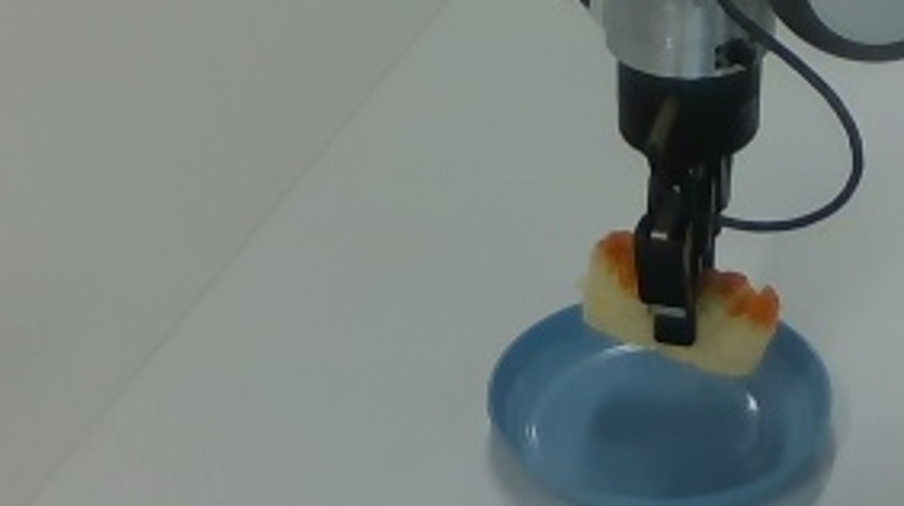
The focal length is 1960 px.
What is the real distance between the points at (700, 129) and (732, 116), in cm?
1.8
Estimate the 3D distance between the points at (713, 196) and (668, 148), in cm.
4.7
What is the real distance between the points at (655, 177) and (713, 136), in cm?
3.9
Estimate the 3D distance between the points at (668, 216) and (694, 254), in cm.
4.4
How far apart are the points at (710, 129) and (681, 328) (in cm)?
12.8
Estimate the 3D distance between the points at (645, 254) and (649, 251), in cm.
0.3
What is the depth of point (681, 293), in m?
1.022
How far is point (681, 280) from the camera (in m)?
1.013
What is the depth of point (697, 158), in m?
0.995
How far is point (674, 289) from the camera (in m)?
1.021
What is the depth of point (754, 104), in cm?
100.0
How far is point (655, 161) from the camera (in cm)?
100.3
